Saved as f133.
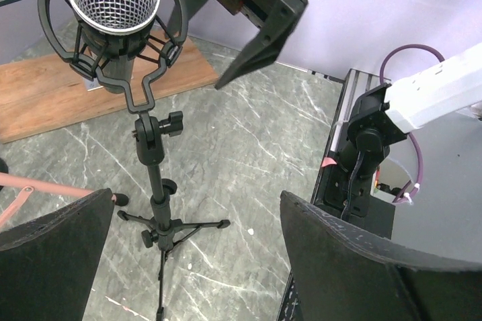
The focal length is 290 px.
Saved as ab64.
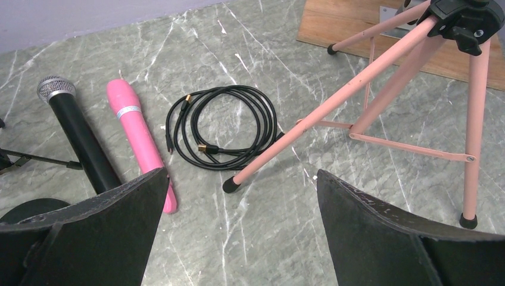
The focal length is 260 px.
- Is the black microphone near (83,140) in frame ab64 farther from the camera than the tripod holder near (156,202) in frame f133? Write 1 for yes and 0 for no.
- 1
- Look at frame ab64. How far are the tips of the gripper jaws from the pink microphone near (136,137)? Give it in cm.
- 28.6 centimetres.
